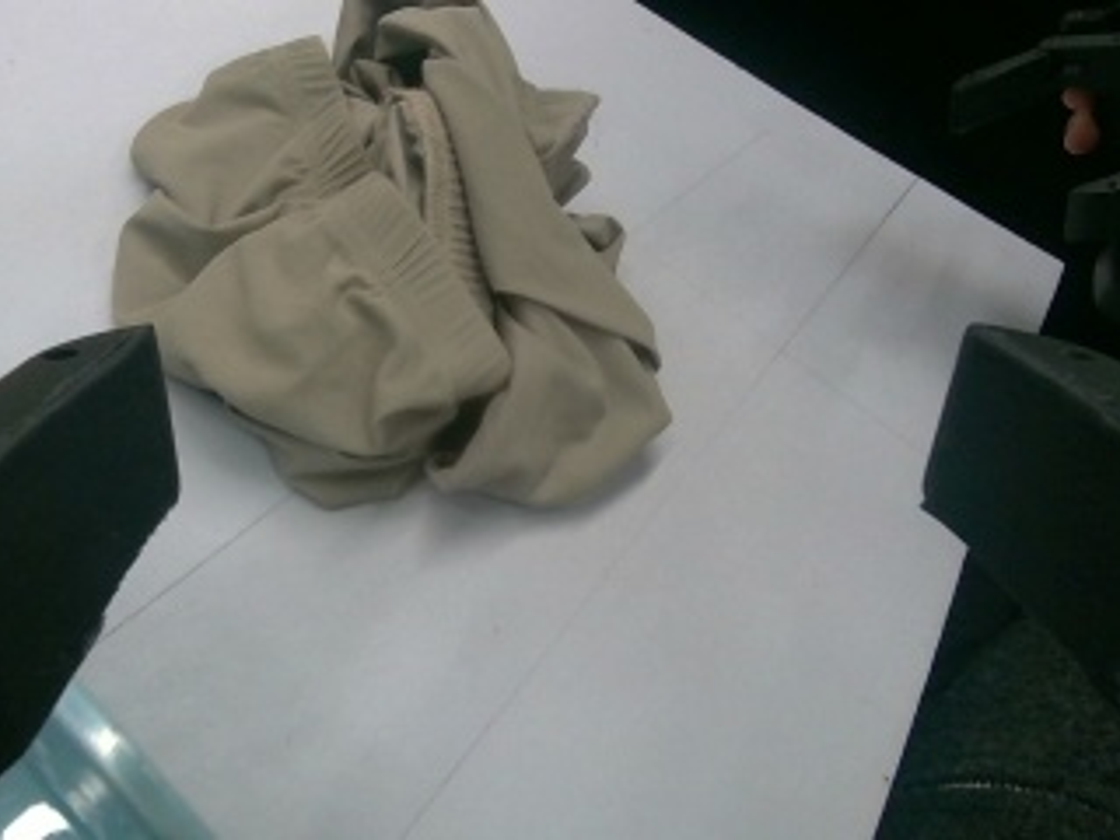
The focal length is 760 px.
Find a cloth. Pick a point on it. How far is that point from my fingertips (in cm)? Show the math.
Where the fingertips would meet: at (537, 387), depth ≈ 10.8 cm
Cloth: at (365, 278), depth ≈ 23.5 cm
Forward = object depth - fingertip depth = 23.5 - 10.8 = 12.7 cm
Right of the fingertips ≈ -4.7 cm
Down from the fingertips ≈ -3.9 cm
Straight-line distance = √(forward² + right² + down²) = √(12.7² + (-4.7)² + (-3.9)²) = 14.1 cm
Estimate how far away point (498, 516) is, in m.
0.256
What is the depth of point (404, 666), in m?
0.216
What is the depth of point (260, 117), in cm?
32.3
